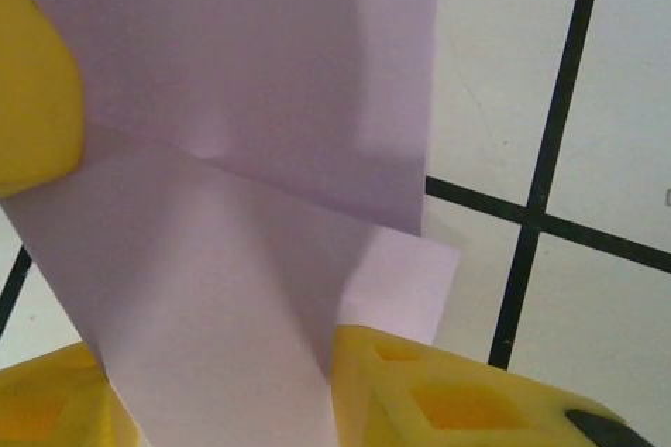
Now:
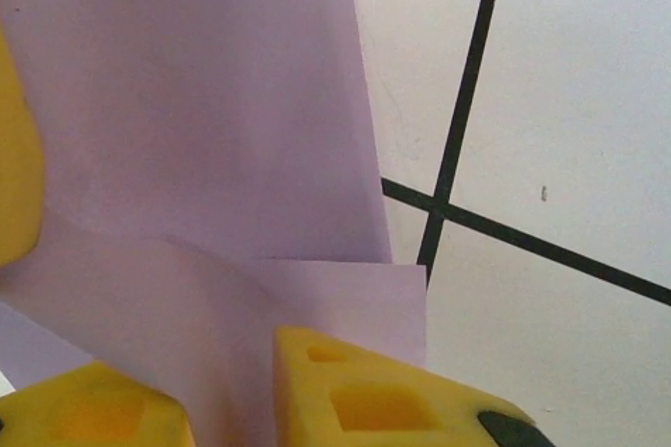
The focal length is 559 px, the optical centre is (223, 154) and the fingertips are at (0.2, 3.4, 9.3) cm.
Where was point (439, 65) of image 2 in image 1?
[531, 56]
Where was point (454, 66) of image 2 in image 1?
[550, 55]
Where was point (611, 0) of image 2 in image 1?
out of view
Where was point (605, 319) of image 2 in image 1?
out of view
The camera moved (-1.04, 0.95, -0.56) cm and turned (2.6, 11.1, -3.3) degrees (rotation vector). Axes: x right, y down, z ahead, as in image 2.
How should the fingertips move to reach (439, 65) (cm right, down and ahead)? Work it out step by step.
Match in image 1: (531, 56)
Lens distortion: small
With the camera's turn undone = (531, 56) rotated by (-2.6, -11.1, 3.3) degrees = (405, 102)
Shift in y = 102 − 65 = 37 px
Pixels from centre = 102 − 154 = -52 px
Depth = (focal length × move down − pixels from centre × move ahead) / shift = (559 × 0.95 − (-52) × (-0.56)) / 37 = (531.05 − 29.12) / 37 = 501.93 / 37 = 13.6 cm
Right of the camera = (x − centre x) × depth / focal length = (439 − 223) × 13.6 / 559 = 5.3 cm
Down from the camera = (y − centre y) × depth / focal length = (65 − 154) × 13.6 / 559 = -2.2 cm
Offset = (right, down, depth) − fingertips = (5.3, -2.2, 13.6) − (0.2, 3.4, 9.3) = (5.1, -5.6, 4.3) cm
Is that point where the fingertips would close? no
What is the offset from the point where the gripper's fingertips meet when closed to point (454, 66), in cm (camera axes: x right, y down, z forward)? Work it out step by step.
Match in image 1: (550, 55)
Lens distortion: small
With the camera's turn undone = (550, 55) rotated by (-2.6, -11.1, 3.3) degrees = (420, 103)
Shift in y = 103 − 66 = 37 px
Pixels from centre = 103 − 154 = -51 px
Depth = (focal length × move down − pixels from centre × move ahead) / shift = (559 × 0.95 − (-51) × (-0.56)) / 37 = (531.05 − 28.56) / 37 = 502.49 / 37 = 13.6 cm
Right of the camera = (x − centre x) × depth / focal length = (454 − 223) × 13.6 / 559 = 5.6 cm
Down from the camera = (y − centre y) × depth / focal length = (66 − 154) × 13.6 / 559 = -2.1 cm
Offset = (right, down, depth) − fingertips = (5.6, -2.1, 13.6) − (0.2, 3.4, 9.3) = (5.4, -5.5, 4.3) cm
Is that point where the fingertips would close? no
